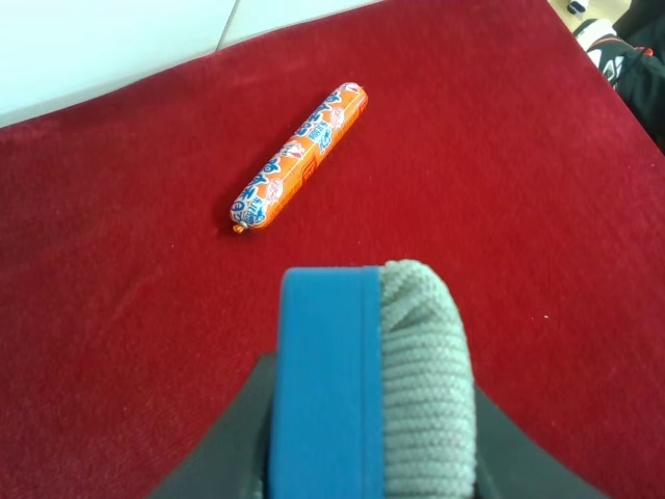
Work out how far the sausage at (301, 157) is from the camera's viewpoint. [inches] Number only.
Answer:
18
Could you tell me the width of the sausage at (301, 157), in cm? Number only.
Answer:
3
